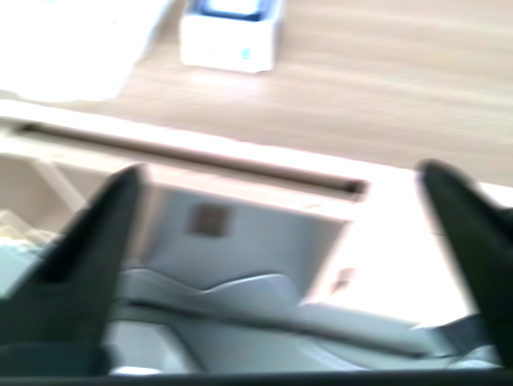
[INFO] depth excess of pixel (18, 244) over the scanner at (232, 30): 64.5 centimeters
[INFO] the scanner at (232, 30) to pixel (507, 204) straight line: 34.7 centimeters
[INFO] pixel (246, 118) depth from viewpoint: 38.1 centimeters
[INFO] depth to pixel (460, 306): 70.6 centimeters
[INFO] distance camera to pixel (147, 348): 78.0 centimeters
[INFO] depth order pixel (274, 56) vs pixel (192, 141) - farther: Pixel (274, 56)
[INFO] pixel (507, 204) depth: 36.9 centimeters
